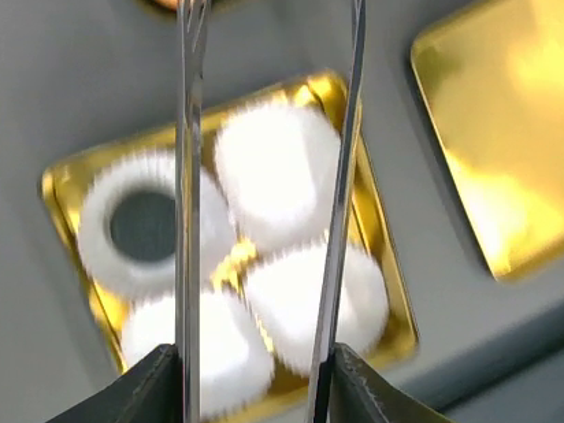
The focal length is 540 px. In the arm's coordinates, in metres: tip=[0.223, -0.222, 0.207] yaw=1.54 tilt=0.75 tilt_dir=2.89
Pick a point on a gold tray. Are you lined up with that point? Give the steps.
Gold tray: at (550, 99)
Where the gripper would land, going straight down: (198, 281)
Offset right in the image ~ 0.243 m
Offset up in the image ~ 0.115 m
Image right, in the arm's axes = (cos(yaw), sin(yaw)) = (cos(1.54), sin(1.54)) = (0.031, 1.000)
Image up, in the arm's axes = (-sin(yaw), cos(yaw)) = (-1.000, 0.031)
Move = offset right * image right + offset up * image up = 0.243 * (0.031, 1.000) + 0.115 * (-1.000, 0.031) = (-0.107, 0.247) m
Target = tip + move = (0.223, -0.222) + (-0.107, 0.247) = (0.116, 0.025) m
Length of the move = sqrt((-0.107)**2 + 0.247**2) = 0.269 m
Lined up (within 0.02 m)? 0.269 >= 0.02, so no
